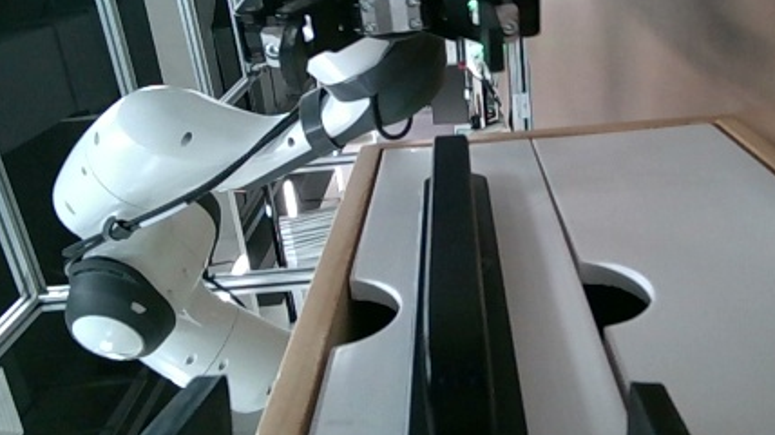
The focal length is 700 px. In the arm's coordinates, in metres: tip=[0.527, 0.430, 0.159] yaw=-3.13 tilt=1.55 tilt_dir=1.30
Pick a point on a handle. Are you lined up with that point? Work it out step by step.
Handle: pixel (462, 339)
Spot straight below the gripper: (434, 397)
Gap right in the image ≈ -0.013 m, after correcting for the viewing angle (in raw pixels, the point is right of the landing spot)
Gap up in the image ≈ 0.006 m
Image right, in the arm's axes = (cos(yaw), sin(yaw)) = (cos(-3.13), sin(-3.13)) = (-1.000, -0.012)
Image up, in the arm's axes = (-sin(yaw), cos(yaw)) = (0.012, -1.000)
Move = gap right × image right + gap up × image up = -0.013 × (-1.000, -0.012) + 0.006 × (0.012, -1.000) = (0.013, -0.006) m
Goal = tip + move = (0.527, 0.430) + (0.013, -0.006) = (0.540, 0.424) m
Length of the move = √(0.013² + (-0.006)²) = 0.014 m
Lined up (within 0.02 m)? 0.014 < 0.02, so yes
